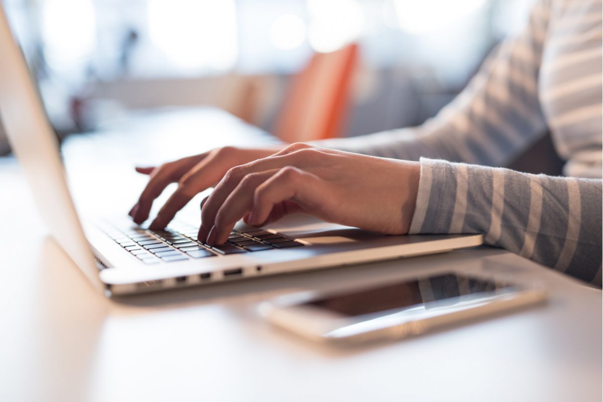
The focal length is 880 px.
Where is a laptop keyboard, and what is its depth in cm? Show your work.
Position in the image: (189, 242)
Opposite edges: (102, 228), (301, 244)
Apparent size = √((301 − 102)² + (244 − 228)²) = 200 px
Actual size ≈ 12.2 cm
Depth = focal length × actual size / apparent size = 880 × 12.2 / 200 = 53.7 cm
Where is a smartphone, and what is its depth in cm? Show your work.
Position in the image: (397, 307)
Opposite edges: (262, 314), (543, 290)
Apparent size = √((543 − 262)² + (314 − 290)²) = 282 px
Actual size ≈ 13.7 cm
Depth = focal length × actual size / apparent size = 880 × 13.7 / 282 = 42.8 cm
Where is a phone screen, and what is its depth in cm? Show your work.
Position in the image: (410, 295)
Opposite edges: (305, 304), (511, 286)
Apparent size = √((511 − 305)² + (304 − 286)²) = 207 px
Actual size ≈ 10.3 cm
Depth = focal length × actual size / apparent size = 880 × 10.3 / 207 = 43.8 cm
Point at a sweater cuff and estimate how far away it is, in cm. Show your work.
Position in the image: (437, 198)
Opposite edges: (431, 232), (442, 160)
Apparent size = √((442 − 431)² + (232 − 160)²) = 73 px
Actual size ≈ 4.4 cm
Depth = focal length × actual size / apparent size = 880 × 4.4 / 73 = 53.0 cm
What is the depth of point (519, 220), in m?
0.535
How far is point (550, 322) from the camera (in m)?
0.426
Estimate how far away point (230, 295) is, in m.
0.466
